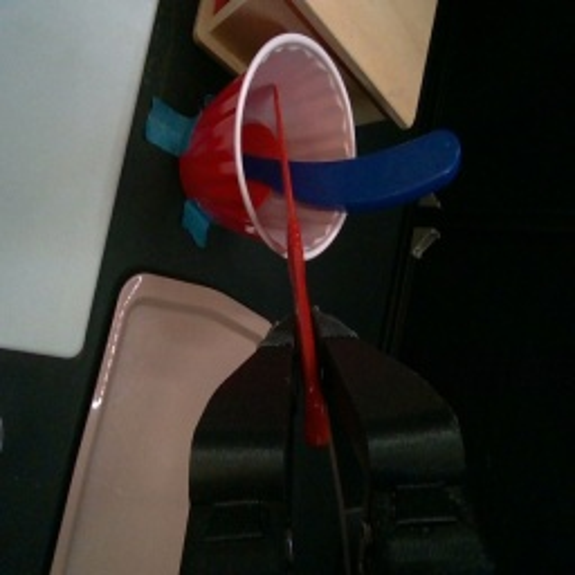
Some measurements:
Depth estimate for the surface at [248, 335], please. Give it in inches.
12.6
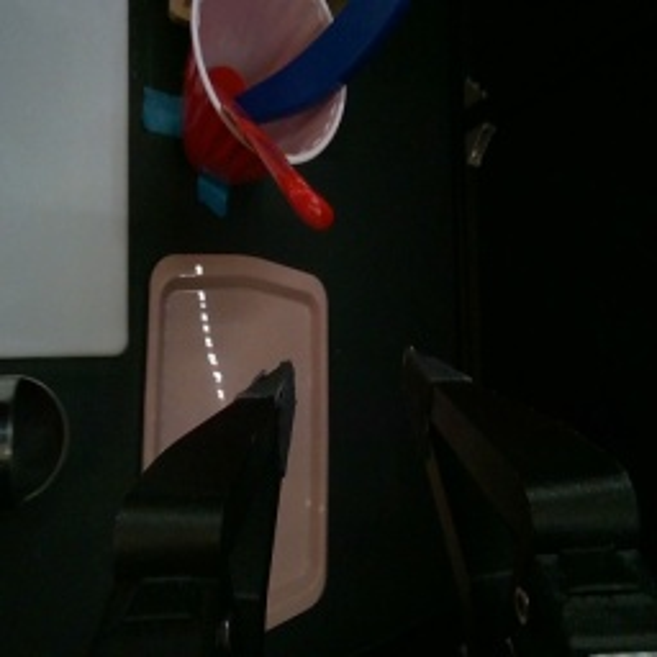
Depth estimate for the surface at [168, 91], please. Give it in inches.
11.2
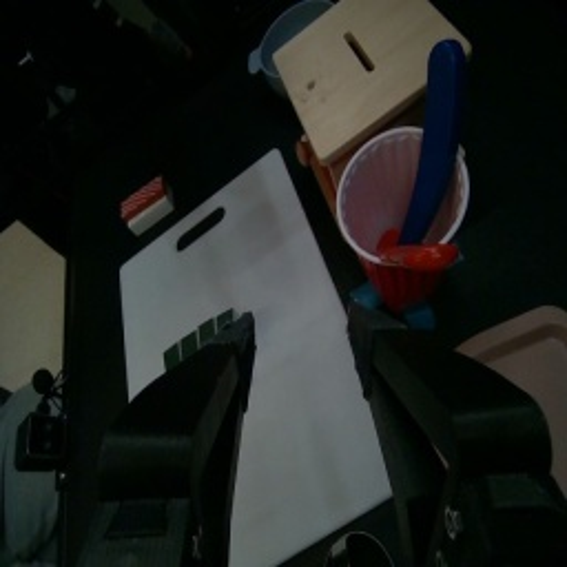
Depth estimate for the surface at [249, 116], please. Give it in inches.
21.1
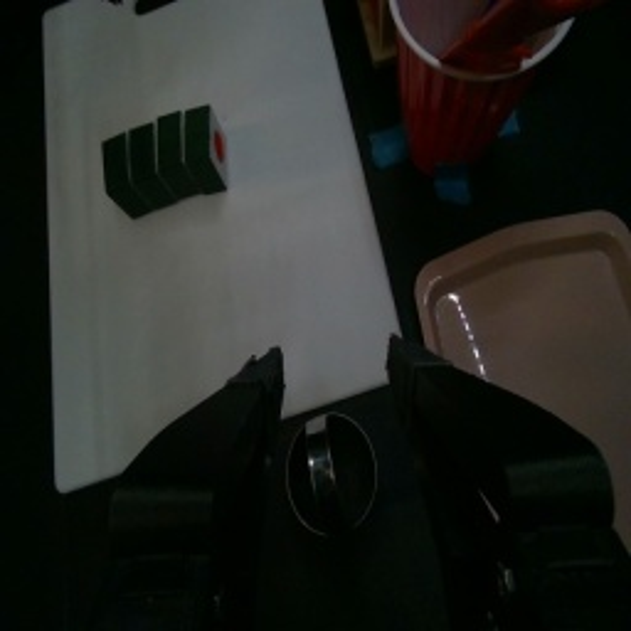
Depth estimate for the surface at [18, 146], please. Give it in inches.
14.7
